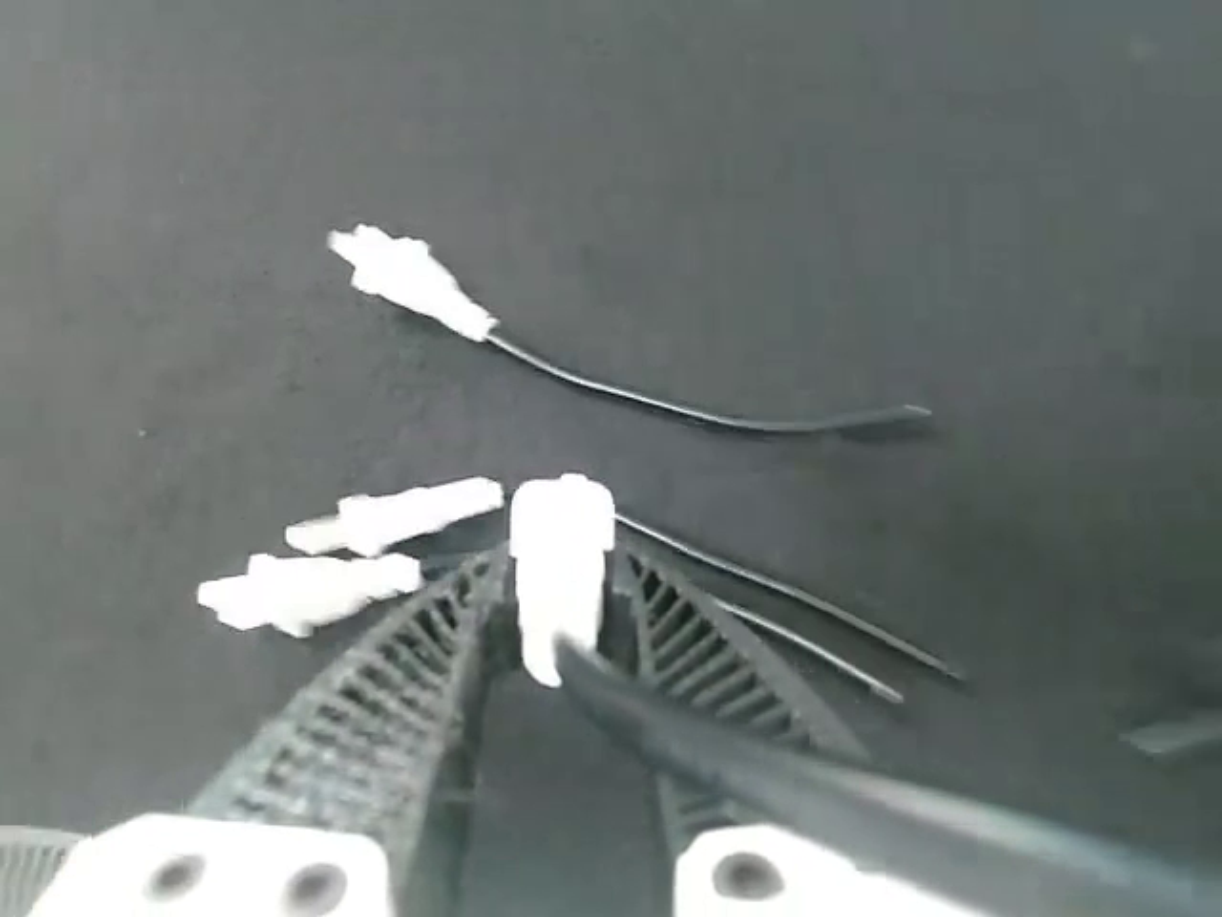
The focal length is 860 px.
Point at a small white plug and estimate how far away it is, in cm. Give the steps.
Position in the image: (291, 593)
Opposite edges: (197, 596), (390, 596)
Size in pixels = 390 - 197 = 193 px
Real size ≈ 5.0 cm
Depth = focal length * real size / size in pixels = 860 * 5.0 / 193 = 22.3 cm
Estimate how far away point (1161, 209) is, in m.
0.236
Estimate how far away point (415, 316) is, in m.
0.264
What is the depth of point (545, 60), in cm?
28.6
